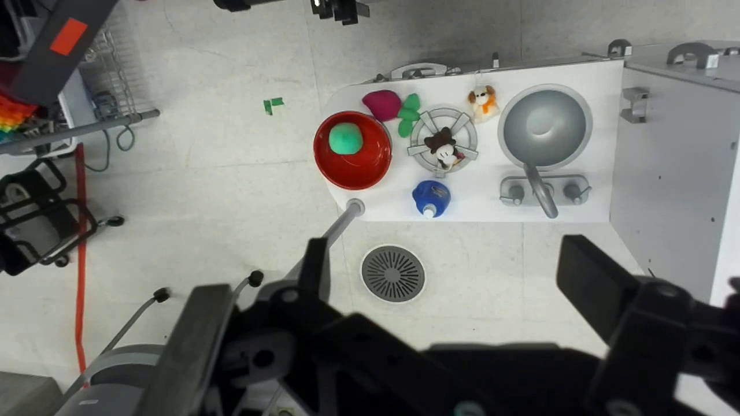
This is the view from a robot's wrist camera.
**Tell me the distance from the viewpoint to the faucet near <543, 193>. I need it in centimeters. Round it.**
69

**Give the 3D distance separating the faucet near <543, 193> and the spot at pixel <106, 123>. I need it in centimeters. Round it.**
131

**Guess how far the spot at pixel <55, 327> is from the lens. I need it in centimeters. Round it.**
217

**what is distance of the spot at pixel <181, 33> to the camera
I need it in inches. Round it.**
55

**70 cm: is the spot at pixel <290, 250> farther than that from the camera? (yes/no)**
yes

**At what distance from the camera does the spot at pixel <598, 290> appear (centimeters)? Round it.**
14

